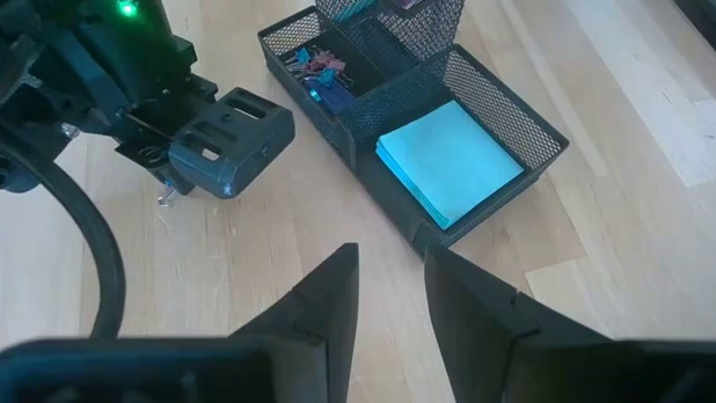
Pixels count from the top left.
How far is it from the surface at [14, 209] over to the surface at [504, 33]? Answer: ~402 millimetres
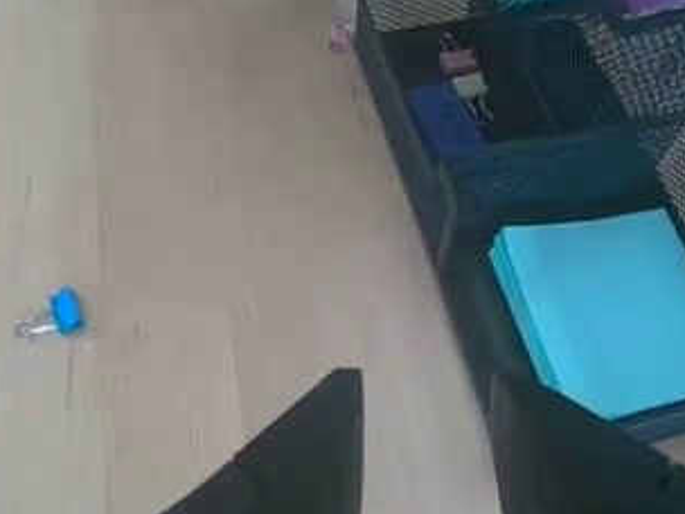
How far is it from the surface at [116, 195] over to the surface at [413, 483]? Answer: ~161 millimetres
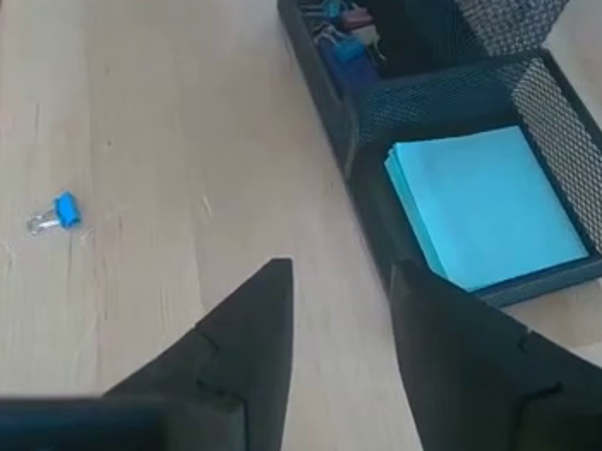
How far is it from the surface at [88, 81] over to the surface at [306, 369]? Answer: ~191 millimetres
